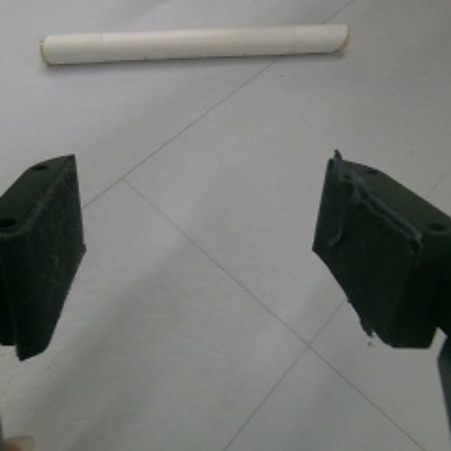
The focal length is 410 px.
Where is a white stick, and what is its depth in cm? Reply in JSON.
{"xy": [194, 44], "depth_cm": 18.8}
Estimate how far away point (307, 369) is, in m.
0.132
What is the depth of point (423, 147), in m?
0.177
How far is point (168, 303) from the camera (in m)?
0.140
